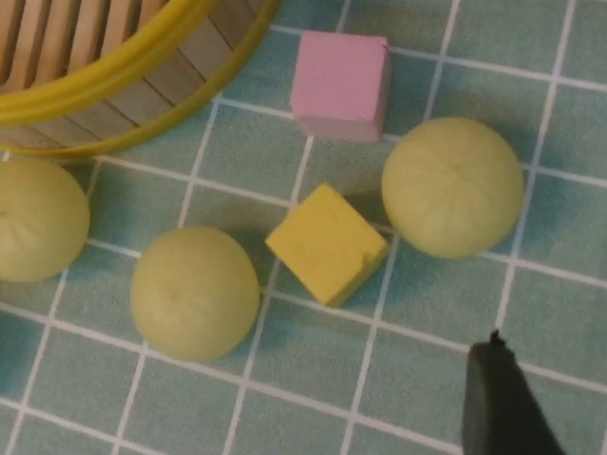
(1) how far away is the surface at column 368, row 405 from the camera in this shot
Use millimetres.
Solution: 291 mm
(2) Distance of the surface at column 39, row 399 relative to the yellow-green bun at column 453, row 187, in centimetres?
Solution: 20.6 cm
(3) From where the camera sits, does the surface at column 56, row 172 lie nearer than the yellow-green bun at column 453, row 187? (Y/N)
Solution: N
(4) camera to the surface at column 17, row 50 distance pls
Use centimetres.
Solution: 31.8 cm
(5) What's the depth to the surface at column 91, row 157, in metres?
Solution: 0.333 m
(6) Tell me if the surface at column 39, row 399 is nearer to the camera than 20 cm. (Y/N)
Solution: N
